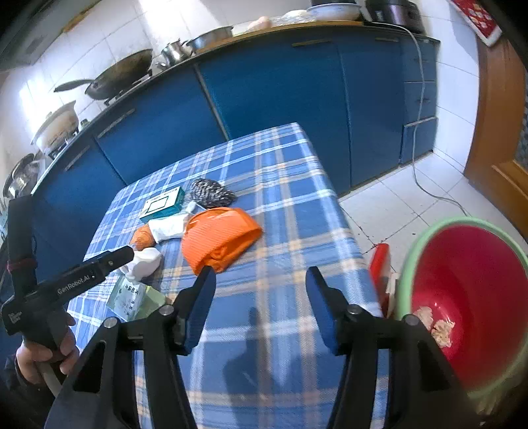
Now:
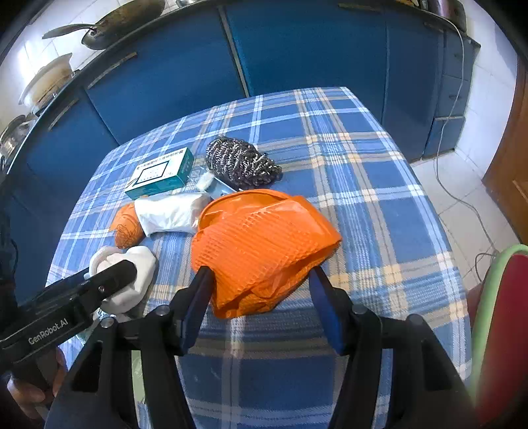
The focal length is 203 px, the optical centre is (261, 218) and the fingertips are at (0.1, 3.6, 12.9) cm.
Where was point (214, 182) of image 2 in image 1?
[196, 207]
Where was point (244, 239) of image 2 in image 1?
[207, 232]
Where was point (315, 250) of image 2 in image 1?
[242, 233]
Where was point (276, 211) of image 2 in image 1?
[222, 216]
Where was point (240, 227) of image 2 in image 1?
[205, 226]
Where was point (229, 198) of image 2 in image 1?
[202, 214]
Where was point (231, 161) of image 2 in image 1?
[204, 193]
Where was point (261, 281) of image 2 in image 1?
[214, 250]
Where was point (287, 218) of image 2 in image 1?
[228, 219]
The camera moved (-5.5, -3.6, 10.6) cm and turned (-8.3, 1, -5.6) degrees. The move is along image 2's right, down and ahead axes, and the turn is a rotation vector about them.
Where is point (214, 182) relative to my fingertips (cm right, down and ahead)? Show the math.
In image 1: (196, 207)
Lens distortion: too large to triangulate
Depth by eye ≈ 18.2 cm
Right of the camera ≈ -4.4 cm
Down from the camera ≈ -3.2 cm
From the fingertips = (right, down, depth) - fingertips = (-4.4, -3.2, 18.2) - (0.1, 3.6, 12.9) = (-4.5, -6.8, 5.3) cm
Would closing now pinch that exact spot? no
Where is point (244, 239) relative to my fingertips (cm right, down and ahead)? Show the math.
In image 1: (207, 232)
Lens distortion: small
Without the rotation = (207, 232) rotated by (8.3, -1, 5.6) degrees = (203, 197)
Shift in y = 197 - 239 = -42 px
Pixels from centre = 197 - 218 = -21 px
Depth = (focal length * move down - pixels from centre * move ahead) / shift = (203 * (-3.6) - (-21) * 10.6) / (-42) = (-730.8 - (-222.6)) / (-42) = -508.2 / (-42) = 12.1 cm
Right of the camera = (x - centre x) * depth / focal length = (244 - 261) * 12.1 / 203 = -1.0 cm
Down from the camera = (y - centre y) * depth / focal length = (239 - 218) * 12.1 / 203 = 1.3 cm
From the fingertips = (right, down, depth) - fingertips = (-1.0, 1.3, 12.1) - (0.1, 3.6, 12.9) = (-1.1, -2.3, -0.8) cm
Would closing now pinch that exact spot? no
